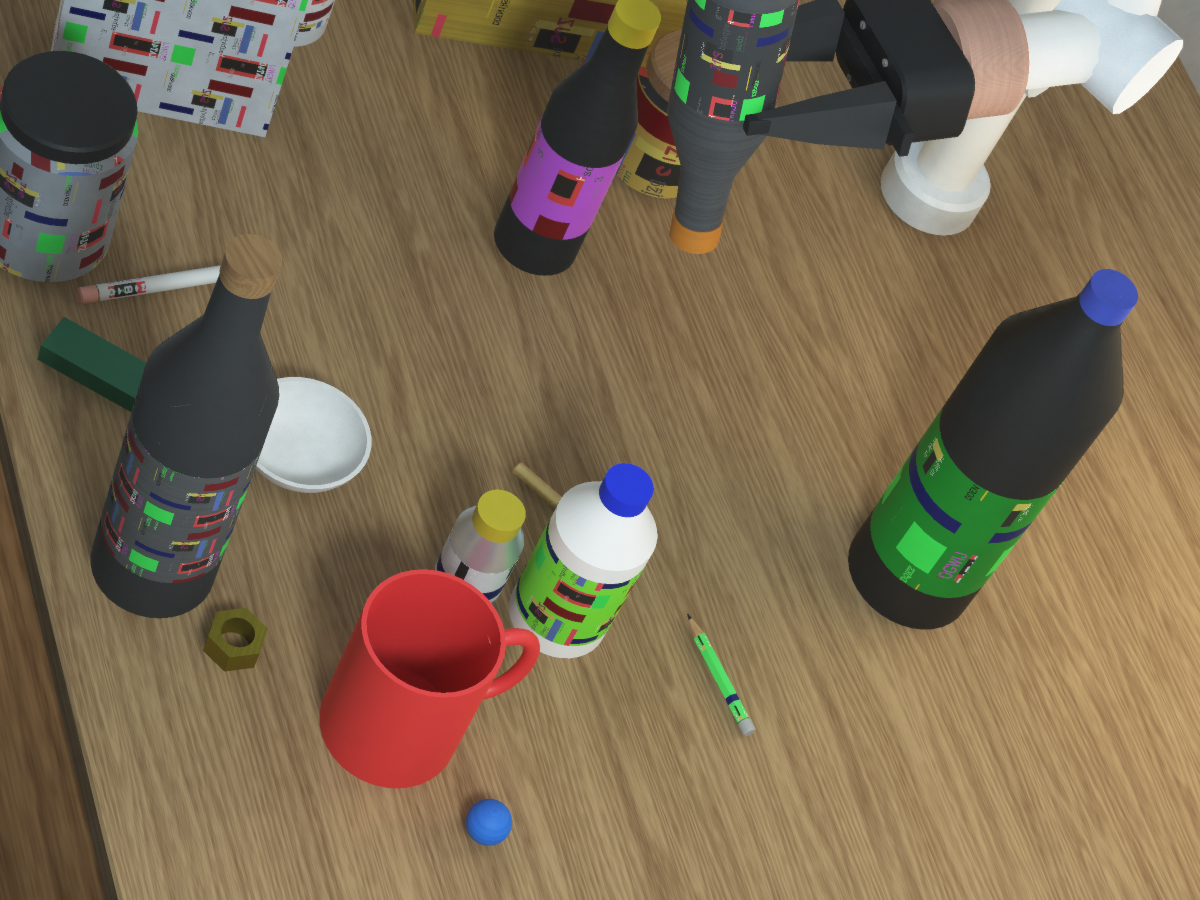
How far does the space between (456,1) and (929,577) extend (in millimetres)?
547

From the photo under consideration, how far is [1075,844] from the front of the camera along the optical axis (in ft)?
5.79

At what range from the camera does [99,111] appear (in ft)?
5.56

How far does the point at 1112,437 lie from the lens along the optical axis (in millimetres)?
1981

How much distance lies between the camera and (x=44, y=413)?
171.5 centimetres

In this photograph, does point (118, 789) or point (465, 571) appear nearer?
point (118, 789)

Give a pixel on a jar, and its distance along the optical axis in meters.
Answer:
(62, 163), 1.682 meters

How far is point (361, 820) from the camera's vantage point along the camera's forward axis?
1618 millimetres

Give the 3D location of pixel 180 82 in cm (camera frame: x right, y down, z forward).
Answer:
(-28.1, -24.6, 185.6)

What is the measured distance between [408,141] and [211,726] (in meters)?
0.50

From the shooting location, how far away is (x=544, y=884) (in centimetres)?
163.1

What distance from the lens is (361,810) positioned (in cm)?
162.2

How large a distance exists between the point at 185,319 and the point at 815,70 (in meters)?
0.57

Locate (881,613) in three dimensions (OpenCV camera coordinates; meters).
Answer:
(0.185, 0.108, 1.823)

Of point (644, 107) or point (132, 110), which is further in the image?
point (644, 107)

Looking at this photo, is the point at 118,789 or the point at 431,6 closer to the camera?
the point at 118,789

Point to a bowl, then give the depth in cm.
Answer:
[314, 438], 176.2 cm

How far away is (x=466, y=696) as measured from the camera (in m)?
1.56

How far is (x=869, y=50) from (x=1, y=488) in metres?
1.35
